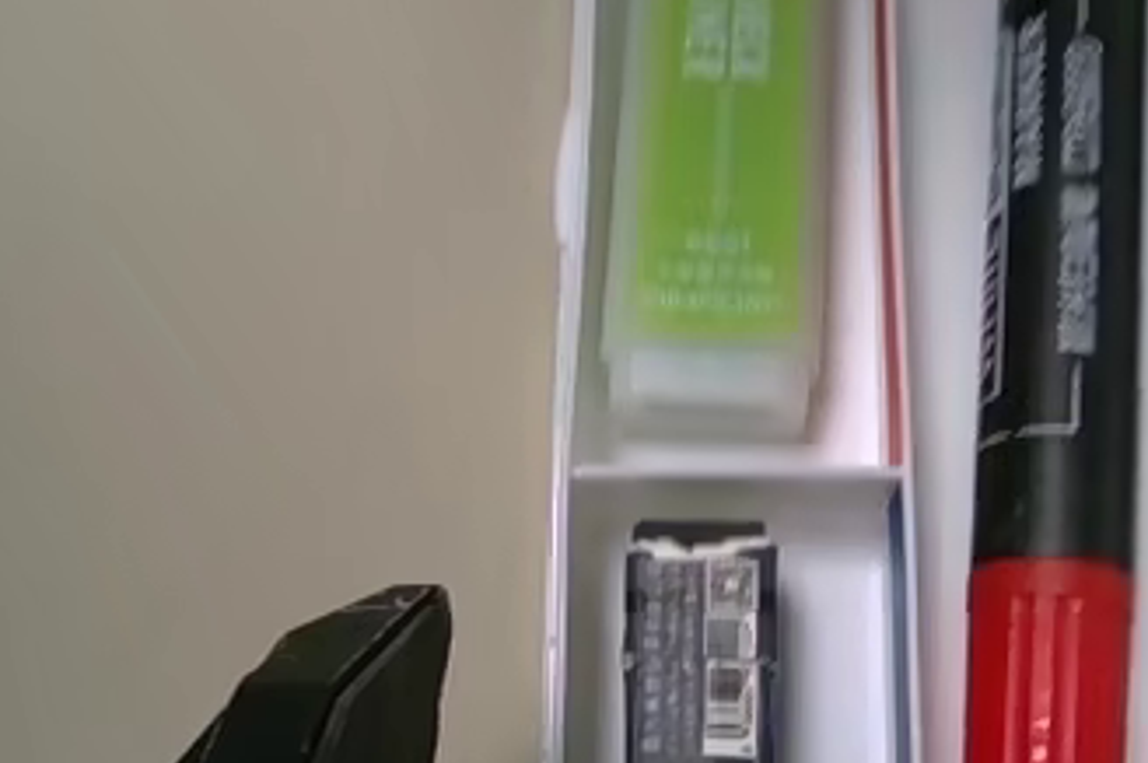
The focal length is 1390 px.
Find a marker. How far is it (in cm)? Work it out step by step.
Position in the image: (1055, 467)
Opposite edges: (982, 366), (1136, 372)
Apparent size = √((1136 - 982)² + (372 - 366)²) = 154 px
Actual size ≈ 1.6 cm
Distance from the camera = focal length · actual size / apparent size = 1390 · 1.6 / 154 = 14.4 cm
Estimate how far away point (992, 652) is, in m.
0.143
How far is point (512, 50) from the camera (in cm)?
17.6
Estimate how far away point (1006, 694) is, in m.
0.141
